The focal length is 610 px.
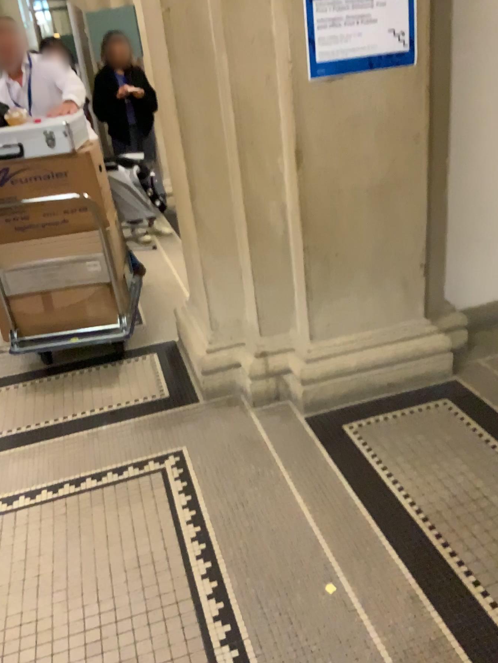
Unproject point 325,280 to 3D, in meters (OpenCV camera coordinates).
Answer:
(0.31, -0.21, 2.47)

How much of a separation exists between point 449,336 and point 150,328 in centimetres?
171

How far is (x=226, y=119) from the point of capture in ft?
7.65

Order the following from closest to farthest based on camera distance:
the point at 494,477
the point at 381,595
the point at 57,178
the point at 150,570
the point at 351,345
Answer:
1. the point at 381,595
2. the point at 150,570
3. the point at 494,477
4. the point at 351,345
5. the point at 57,178

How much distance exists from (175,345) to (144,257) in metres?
0.81

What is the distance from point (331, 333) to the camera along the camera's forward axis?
2.58 m

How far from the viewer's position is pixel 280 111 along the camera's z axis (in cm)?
222

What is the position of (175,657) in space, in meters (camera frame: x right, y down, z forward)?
(-0.19, 0.86, 1.61)

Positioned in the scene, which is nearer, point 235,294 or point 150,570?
point 150,570

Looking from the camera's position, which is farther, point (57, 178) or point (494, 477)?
point (57, 178)

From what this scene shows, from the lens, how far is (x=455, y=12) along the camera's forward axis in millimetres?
2497

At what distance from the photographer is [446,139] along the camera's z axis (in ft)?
8.67

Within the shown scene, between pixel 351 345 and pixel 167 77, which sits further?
pixel 351 345

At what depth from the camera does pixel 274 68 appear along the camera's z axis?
216 centimetres

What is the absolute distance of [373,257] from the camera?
8.15 feet

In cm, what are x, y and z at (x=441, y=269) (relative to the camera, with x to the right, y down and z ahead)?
(89, -29, 278)

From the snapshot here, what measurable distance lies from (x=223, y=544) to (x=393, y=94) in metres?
1.70

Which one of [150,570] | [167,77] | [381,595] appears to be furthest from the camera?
[167,77]

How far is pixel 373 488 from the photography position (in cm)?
211

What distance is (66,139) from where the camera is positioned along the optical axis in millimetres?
2758

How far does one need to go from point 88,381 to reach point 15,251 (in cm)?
72

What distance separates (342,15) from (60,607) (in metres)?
2.11

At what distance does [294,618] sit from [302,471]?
63 centimetres
